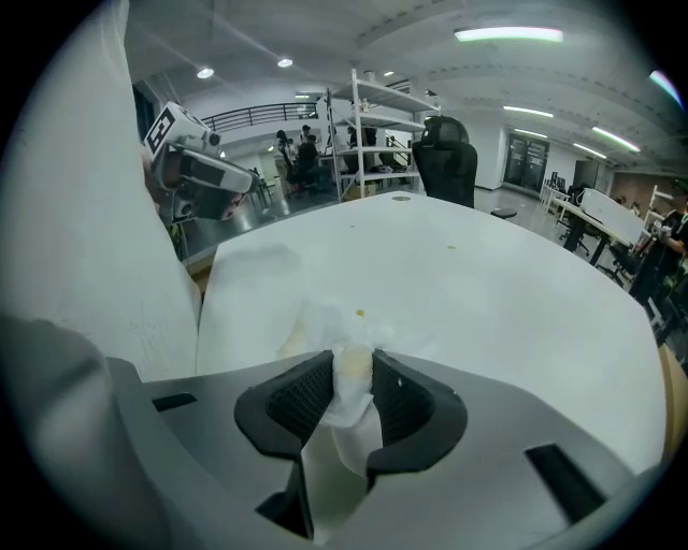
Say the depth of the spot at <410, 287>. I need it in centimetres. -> The camera is 16.7 centimetres from the spot at <410, 287>.
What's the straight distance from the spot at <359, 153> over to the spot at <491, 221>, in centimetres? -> My estimate is 195.4 centimetres.
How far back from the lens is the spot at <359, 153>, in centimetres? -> Approximately 169.6 centimetres.
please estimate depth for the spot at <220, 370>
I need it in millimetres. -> The depth is 108 millimetres.
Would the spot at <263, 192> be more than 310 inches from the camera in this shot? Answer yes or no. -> No
